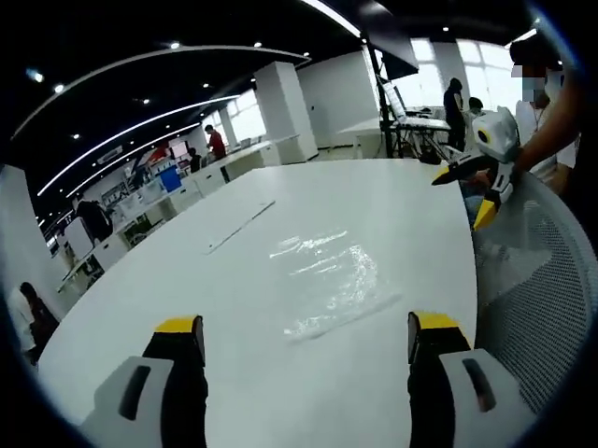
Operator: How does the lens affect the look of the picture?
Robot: The wide-angle lens bends straight lines and leaves the corners dark.
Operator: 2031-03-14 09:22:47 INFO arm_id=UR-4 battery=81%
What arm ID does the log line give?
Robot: UR-4
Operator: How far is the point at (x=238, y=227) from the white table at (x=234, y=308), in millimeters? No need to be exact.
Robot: 321
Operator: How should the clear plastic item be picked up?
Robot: Gently pinch an edge and lift slowly
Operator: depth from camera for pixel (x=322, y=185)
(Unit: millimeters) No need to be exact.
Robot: 711
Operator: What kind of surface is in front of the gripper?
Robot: A smooth white tabletop
